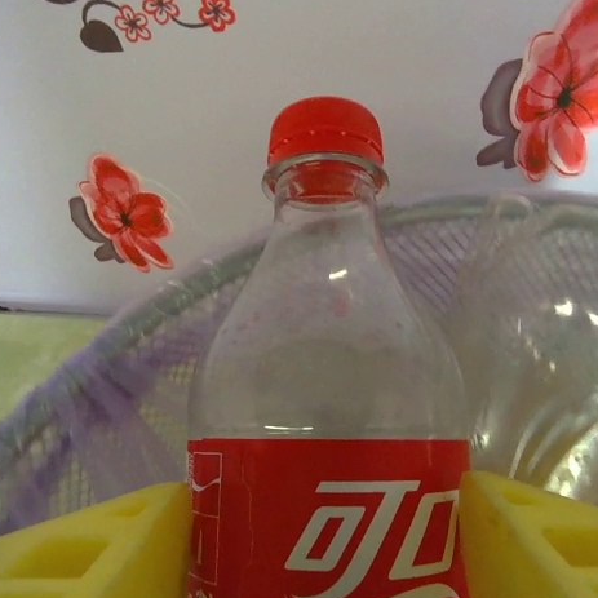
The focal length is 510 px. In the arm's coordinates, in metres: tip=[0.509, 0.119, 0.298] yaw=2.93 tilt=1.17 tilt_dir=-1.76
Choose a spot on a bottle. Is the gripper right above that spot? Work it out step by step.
Bottle: at (329, 426)
Where the gripper would land: (324, 502)
Offset right in the image ~ 0.002 m
Offset up in the image ~ 0.005 m
Image right, in the arm's axes = (cos(yaw), sin(yaw)) = (cos(2.93), sin(2.93)) = (-0.978, 0.210)
Image up, in the arm's axes = (-sin(yaw), cos(yaw)) = (-0.210, -0.978)
Move = offset right * image right + offset up * image up = 0.002 * (-0.978, 0.210) + 0.005 * (-0.210, -0.978) = (-0.003, -0.004) m
New position = tip + move = (0.509, 0.119) + (-0.003, -0.004) = (0.506, 0.115) m
Length of the move = sqrt((-0.003)**2 + (-0.004)**2) = 0.005 m
Lined up (within 0.02 m)? 0.005 < 0.02, so yes
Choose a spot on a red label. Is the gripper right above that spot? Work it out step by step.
Red label: at (309, 527)
Where the gripper would land: (324, 502)
Offset right in the image ~ -0.002 m
Offset up in the image ~ -0.009 m
Image right, in the arm's axes = (cos(yaw), sin(yaw)) = (cos(2.93), sin(2.93)) = (-0.978, 0.210)
Image up, in the arm's axes = (-sin(yaw), cos(yaw)) = (-0.210, -0.978)
Move = offset right * image right + offset up * image up = -0.002 * (-0.978, 0.210) + (-0.009) * (-0.210, -0.978) = (0.004, 0.008) m
New position = tip + move = (0.509, 0.119) + (0.004, 0.008) = (0.513, 0.127) m
Length of the move = sqrt(0.004**2 + 0.008**2) = 0.009 m
Lined up (within 0.02 m)? 0.009 < 0.02, so yes
